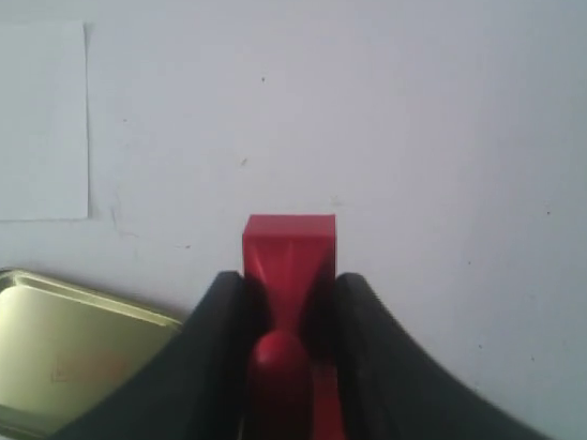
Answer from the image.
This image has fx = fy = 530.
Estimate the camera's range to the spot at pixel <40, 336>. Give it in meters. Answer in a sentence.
The camera sees the spot at pixel <40, 336> at a depth of 0.284 meters.
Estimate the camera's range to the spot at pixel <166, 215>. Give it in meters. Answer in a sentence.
The camera sees the spot at pixel <166, 215> at a depth of 0.284 meters.
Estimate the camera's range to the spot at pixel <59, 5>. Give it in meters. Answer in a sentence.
The camera sees the spot at pixel <59, 5> at a depth of 0.287 meters.
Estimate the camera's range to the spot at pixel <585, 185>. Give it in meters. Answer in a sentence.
The camera sees the spot at pixel <585, 185> at a depth of 0.278 meters.
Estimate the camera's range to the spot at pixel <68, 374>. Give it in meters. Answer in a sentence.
The camera sees the spot at pixel <68, 374> at a depth of 0.284 meters.
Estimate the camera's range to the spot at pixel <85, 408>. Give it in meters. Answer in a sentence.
The camera sees the spot at pixel <85, 408> at a depth of 0.284 meters.
